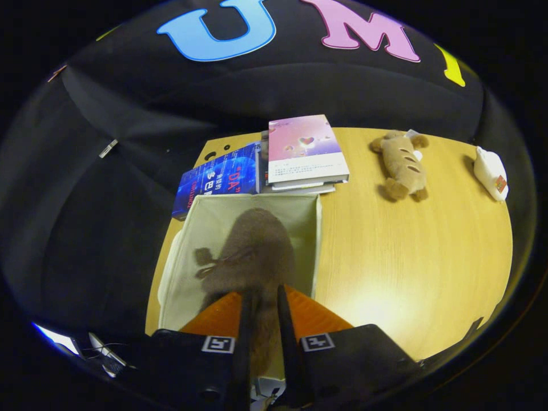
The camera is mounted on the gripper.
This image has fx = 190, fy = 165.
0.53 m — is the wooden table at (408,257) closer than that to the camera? yes
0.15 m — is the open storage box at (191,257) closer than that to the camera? no
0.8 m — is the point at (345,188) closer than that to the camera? yes
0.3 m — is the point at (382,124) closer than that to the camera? no
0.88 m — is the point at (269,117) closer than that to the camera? yes
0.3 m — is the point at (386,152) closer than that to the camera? no
